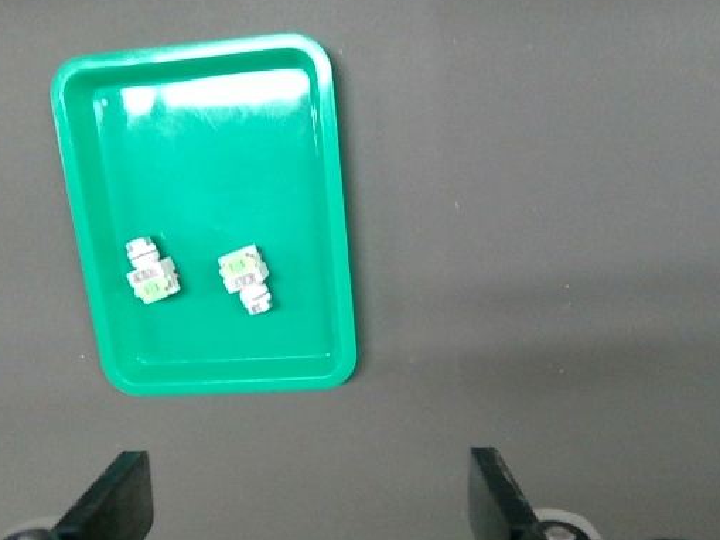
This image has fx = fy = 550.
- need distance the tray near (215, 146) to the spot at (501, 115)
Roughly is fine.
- ~268 millimeters
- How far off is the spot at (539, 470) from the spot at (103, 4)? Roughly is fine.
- ~628 millimeters
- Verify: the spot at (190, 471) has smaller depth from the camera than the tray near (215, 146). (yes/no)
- No
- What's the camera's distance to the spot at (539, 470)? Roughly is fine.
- ~572 millimeters
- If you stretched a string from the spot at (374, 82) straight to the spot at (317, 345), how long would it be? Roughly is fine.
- ~260 millimeters
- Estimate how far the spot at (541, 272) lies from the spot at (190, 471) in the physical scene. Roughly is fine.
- ~434 millimeters
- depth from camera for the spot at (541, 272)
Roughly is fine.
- ~528 millimeters
